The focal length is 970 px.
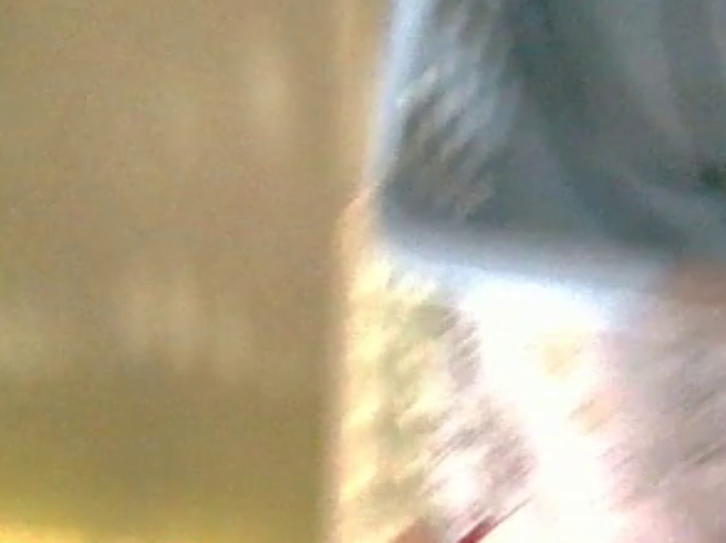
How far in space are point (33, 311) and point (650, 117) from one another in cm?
21.2

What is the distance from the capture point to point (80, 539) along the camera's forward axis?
31.6cm

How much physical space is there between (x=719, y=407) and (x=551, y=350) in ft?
0.152

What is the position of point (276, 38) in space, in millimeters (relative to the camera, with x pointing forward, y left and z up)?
(313, 28, 76)

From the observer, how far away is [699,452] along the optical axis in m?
0.253

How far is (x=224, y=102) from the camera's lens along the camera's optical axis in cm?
31.7

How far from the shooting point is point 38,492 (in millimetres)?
324

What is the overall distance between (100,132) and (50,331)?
70 mm

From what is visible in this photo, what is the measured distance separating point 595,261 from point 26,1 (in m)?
0.259

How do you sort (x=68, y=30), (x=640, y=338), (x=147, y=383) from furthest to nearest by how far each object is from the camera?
(x=68, y=30) → (x=147, y=383) → (x=640, y=338)

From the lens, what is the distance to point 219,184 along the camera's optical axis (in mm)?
313

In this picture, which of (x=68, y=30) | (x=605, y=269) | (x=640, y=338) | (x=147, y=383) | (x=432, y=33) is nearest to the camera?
(x=605, y=269)

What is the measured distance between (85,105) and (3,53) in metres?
0.045

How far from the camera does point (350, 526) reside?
199 millimetres

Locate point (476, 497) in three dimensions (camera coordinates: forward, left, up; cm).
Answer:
(27.3, -3.2, -6.3)

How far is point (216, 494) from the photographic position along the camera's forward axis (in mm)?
299

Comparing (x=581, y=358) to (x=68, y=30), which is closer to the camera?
(x=581, y=358)

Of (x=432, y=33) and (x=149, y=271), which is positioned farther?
(x=149, y=271)

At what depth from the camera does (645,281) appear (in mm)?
183

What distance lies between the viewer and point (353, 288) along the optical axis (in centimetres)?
20.4

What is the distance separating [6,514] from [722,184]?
250 mm

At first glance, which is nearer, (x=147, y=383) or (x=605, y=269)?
(x=605, y=269)

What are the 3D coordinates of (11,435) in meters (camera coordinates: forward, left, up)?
(0.331, 0.119, -0.055)
